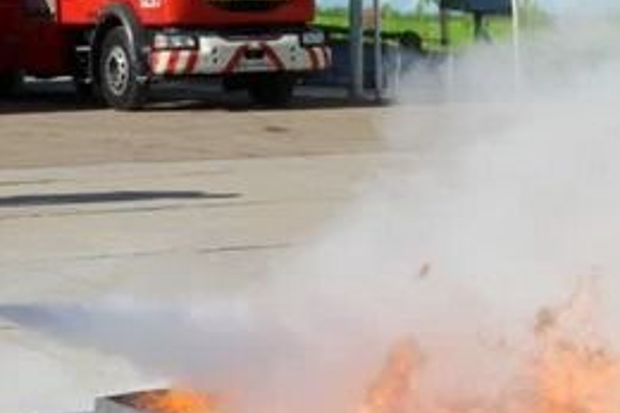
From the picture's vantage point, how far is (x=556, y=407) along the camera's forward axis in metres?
5.48

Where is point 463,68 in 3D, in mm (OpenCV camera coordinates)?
(745, -670, 8694)

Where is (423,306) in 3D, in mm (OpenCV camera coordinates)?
(400, 355, 6284)

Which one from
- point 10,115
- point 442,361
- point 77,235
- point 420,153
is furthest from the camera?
point 10,115

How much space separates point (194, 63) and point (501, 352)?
14936 millimetres

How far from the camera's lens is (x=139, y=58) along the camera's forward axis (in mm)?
21067

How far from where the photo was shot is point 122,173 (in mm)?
14900

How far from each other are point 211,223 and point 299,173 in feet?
10.9

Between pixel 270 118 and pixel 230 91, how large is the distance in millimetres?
3614

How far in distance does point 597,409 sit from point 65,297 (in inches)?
155

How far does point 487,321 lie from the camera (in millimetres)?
6239

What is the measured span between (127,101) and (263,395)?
1619 cm

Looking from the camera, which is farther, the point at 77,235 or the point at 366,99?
the point at 366,99

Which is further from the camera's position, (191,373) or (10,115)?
(10,115)

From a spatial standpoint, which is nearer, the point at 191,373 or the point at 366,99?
the point at 191,373

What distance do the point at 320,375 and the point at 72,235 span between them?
5598mm

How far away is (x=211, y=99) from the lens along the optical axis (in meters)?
23.9

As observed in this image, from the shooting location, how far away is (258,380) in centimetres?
575

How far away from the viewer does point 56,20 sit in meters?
22.8

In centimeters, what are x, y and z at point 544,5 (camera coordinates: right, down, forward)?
(164, -140, 1261)

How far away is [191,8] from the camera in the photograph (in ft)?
66.6

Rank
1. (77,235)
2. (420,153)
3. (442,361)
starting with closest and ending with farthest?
1. (442,361)
2. (420,153)
3. (77,235)

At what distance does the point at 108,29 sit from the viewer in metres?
21.9
